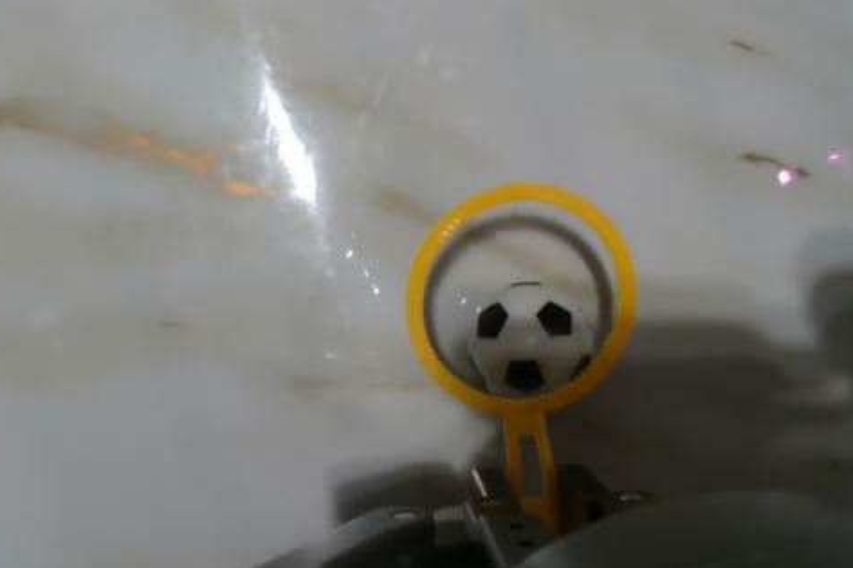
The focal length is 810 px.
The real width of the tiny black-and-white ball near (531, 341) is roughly 3.3 centimetres.
